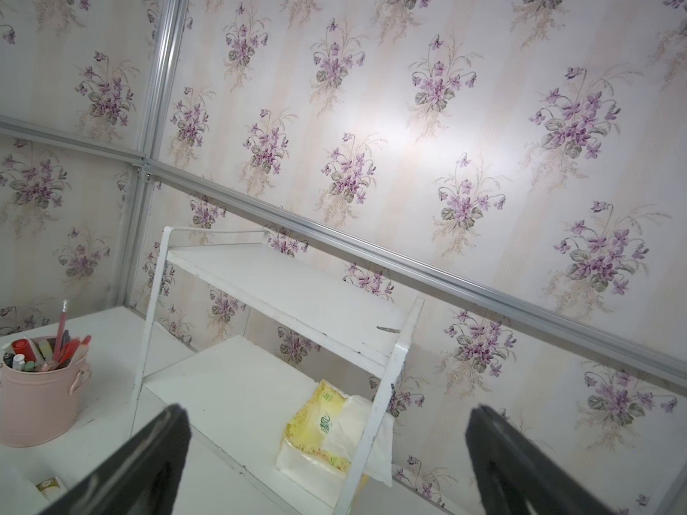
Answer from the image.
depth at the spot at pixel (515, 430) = 8 cm
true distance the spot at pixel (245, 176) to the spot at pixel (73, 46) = 40 cm
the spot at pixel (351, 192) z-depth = 62 cm
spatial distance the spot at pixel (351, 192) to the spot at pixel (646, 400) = 60 cm
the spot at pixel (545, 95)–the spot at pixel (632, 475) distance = 61 cm
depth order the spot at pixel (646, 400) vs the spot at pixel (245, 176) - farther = the spot at pixel (245, 176)
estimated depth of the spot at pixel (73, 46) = 53 cm
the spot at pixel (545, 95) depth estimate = 52 cm
